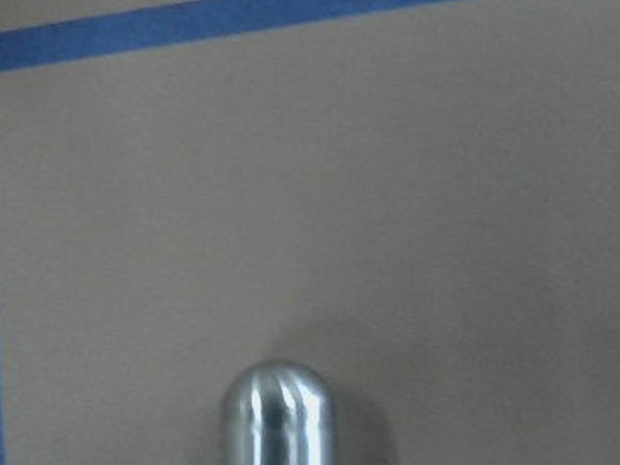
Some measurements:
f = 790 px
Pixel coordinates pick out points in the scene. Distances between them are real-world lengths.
how far between the spot at pixel 527,125 and the spot at pixel 486,341
Reply in plain English.
approx 0.05 m
What's the distance from my viewpoint to the spot at pixel 598,126? Reply in plain English.
Depth: 0.18 m.
The spot at pixel 249,63 — depth? Reply in plain English.
The depth is 0.19 m.
For this image, determine the depth of the spot at pixel 157,421. Reply in plain English.
Roughly 0.18 m from the viewpoint.
Can you tell how far the spot at pixel 527,125 is from the camera? Reply in plain English.
The spot at pixel 527,125 sits about 0.18 m away.
Estimate depth: the spot at pixel 486,341. Reply in plain English.
About 0.18 m from the camera.
How far apart, point to point, are the spot at pixel 249,63 and the spot at pixel 598,126? Reply in plain English.
My estimate is 0.08 m.
